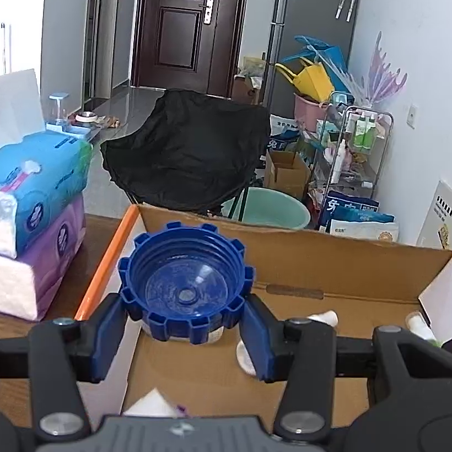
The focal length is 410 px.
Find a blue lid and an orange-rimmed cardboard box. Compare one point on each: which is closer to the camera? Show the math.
Blue lid: pixel (187, 281), depth ≈ 16.3 cm
Orange-rimmed cardboard box: pixel (374, 283), depth ≈ 37.7 cm
Depths: 16.3 < 37.7
Answer: blue lid
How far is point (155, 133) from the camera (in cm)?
161.8
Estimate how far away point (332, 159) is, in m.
1.852
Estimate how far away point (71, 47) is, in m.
2.916
